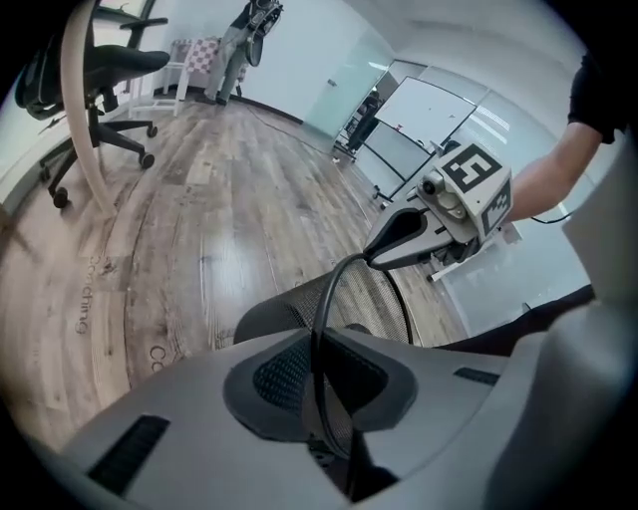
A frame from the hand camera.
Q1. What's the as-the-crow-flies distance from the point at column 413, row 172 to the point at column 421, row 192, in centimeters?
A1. about 200.2 centimeters

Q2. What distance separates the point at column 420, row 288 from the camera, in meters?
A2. about 1.020 meters

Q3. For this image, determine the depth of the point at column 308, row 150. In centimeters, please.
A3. about 151.9 centimeters

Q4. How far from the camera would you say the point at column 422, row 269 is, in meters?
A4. about 1.270 meters

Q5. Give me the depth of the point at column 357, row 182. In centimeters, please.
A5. about 171.5 centimeters

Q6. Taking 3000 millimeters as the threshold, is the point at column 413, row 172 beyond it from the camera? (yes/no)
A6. no

